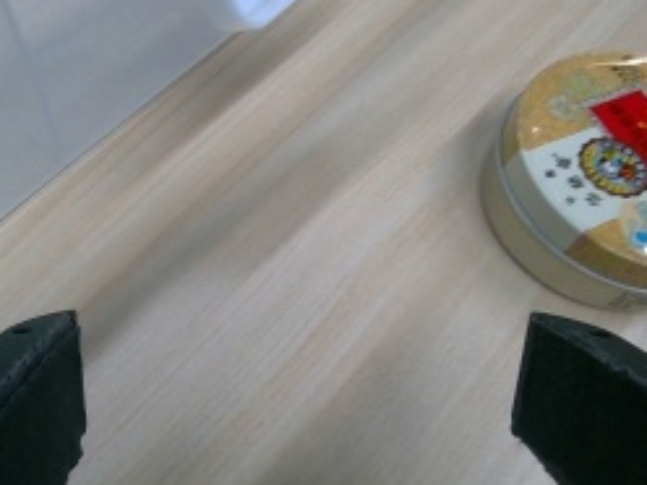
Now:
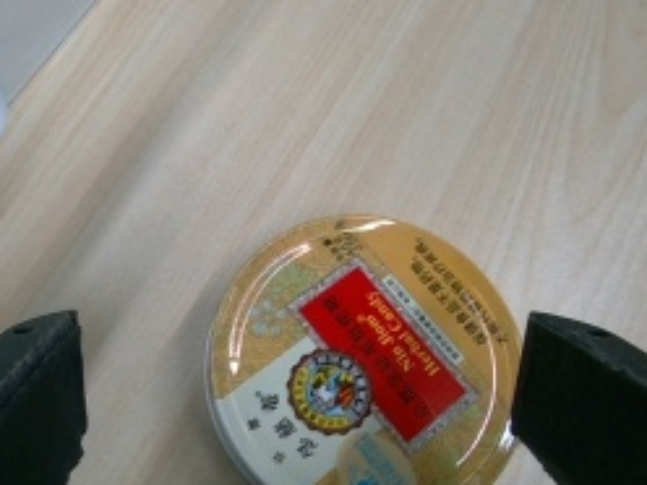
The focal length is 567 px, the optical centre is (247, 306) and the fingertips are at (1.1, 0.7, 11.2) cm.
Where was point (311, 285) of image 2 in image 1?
[600, 94]
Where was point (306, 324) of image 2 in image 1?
[595, 118]
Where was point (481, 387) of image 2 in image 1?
out of view
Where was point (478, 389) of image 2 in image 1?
out of view
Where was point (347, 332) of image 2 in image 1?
[629, 131]
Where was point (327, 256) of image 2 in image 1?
[614, 77]
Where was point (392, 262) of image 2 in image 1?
out of view
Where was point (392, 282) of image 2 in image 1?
out of view
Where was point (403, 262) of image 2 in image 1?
out of view
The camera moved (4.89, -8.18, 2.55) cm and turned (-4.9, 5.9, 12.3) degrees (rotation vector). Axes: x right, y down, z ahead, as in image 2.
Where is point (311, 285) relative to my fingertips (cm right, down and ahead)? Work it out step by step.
Same point in image 1: (600, 94)
Lens distortion: small
Corrected for the turn = (600, 94) rotated by (4.9, -5.9, -12.3) degrees = (480, -14)
Shift in y = -14 - 285 = -299 px
Pixels from centre = -14 - 306 = -320 px
Depth = (focal length × move down - pixels from centre × move ahead) / shift = (567 × (-8.18) - (-320) × 2.55) / (-299) = (-4638.06 - (-816)) / (-299) = -3822.06 / (-299) = 12.8 cm
Right of the camera = (x - centre x) × depth / focal length = (311 - 247) × 12.8 / 567 = 1.4 cm
Down from the camera = (y - centre y) × depth / focal length = (285 - 306) × 12.8 / 567 = -0.5 cm
From the fingertips = (right, down, depth) - fingertips = (1.4, -0.5, 12.8) - (1.1, 0.7, 11.2) = (0.3, -1.2, 1.6) cm
Is that point where the fingertips would close? no
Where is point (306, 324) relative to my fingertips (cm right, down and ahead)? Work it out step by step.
Same point in image 1: (595, 118)
Lens distortion: small
Corrected for the turn = (595, 118) rotated by (4.9, -5.9, -12.3) degrees = (479, 11)
Shift in y = 11 - 324 = -313 px
Pixels from centre = 11 - 306 = -295 px
Depth = (focal length × move down - pixels from centre × move ahead) / shift = (567 × (-8.18) - (-295) × 2.55) / (-313) = (-4638.06 - (-752.25)) / (-313) = -3885.81 / (-313) = 12.4 cm
Right of the camera = (x - centre x) × depth / focal length = (306 - 247) × 12.4 / 567 = 1.3 cm
Down from the camera = (y - centre y) × depth / focal length = (324 - 306) × 12.4 / 567 = 0.4 cm
From the fingertips = (right, down, depth) - fingertips = (1.3, 0.4, 12.4) - (1.1, 0.7, 11.2) = (0.2, -0.3, 1.2) cm
Is that point where the fingertips would close? maybe
